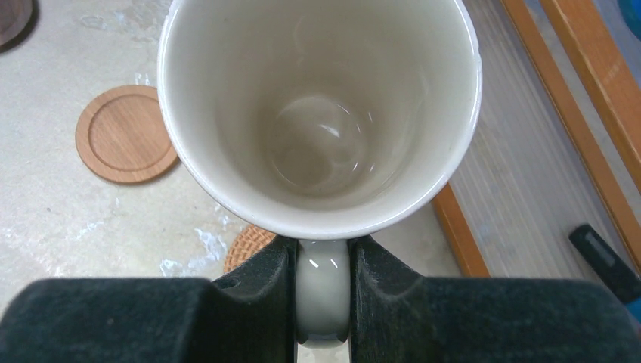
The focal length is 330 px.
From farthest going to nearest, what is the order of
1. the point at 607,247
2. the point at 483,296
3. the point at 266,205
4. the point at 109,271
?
the point at 607,247 → the point at 109,271 → the point at 266,205 → the point at 483,296

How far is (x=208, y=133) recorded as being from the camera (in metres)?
0.105

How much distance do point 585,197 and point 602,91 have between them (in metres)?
0.209

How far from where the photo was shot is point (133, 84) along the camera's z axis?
0.947ft

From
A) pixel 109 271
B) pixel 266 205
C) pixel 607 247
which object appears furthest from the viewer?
pixel 607 247

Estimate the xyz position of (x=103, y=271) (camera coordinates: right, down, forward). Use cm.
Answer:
(-18.2, 6.9, 26.4)

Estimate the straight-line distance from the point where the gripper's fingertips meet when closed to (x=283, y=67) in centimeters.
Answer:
7.2

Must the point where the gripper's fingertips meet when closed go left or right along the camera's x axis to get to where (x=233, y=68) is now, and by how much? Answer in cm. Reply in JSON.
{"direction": "left", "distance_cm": 3.3}

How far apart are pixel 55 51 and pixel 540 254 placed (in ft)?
1.607

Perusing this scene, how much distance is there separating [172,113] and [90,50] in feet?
0.952

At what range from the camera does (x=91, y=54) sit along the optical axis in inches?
11.60

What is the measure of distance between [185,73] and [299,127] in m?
0.100

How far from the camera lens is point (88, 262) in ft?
0.866

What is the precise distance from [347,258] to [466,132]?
1.98 inches

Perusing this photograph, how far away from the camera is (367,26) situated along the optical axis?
0.418 feet

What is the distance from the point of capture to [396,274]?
78 millimetres

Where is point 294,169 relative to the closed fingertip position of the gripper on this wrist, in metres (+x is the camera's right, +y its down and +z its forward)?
(-0.018, -0.026, 0.046)

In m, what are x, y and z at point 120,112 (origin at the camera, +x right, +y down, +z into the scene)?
(-0.180, -0.065, 0.283)

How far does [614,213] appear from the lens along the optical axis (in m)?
0.321

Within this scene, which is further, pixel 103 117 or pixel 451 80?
pixel 103 117

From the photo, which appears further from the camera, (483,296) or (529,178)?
(529,178)

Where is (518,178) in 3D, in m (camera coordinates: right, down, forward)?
(0.194, -0.009, 0.328)

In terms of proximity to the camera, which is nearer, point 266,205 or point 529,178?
point 266,205

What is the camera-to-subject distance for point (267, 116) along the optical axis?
174mm

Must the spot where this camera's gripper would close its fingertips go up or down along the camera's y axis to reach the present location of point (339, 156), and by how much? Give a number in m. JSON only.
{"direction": "up", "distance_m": 0.033}

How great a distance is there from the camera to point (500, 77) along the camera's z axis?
34.7cm

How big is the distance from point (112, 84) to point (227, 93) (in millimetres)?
237
